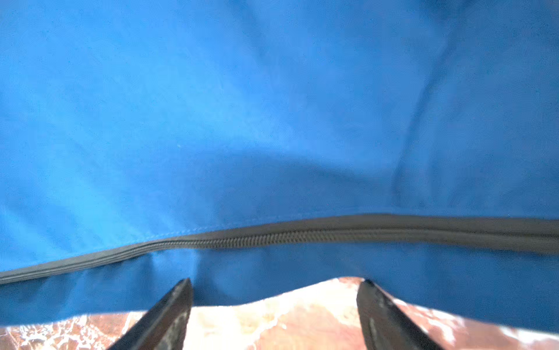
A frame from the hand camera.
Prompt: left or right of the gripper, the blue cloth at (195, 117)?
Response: The blue cloth at (195, 117)? left.

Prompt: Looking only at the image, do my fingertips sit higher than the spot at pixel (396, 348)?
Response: Yes.

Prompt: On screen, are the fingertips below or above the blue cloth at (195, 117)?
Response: In the frame, the fingertips are below the blue cloth at (195, 117).

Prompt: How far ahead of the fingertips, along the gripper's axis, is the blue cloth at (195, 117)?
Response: About 3.0cm, forward only.

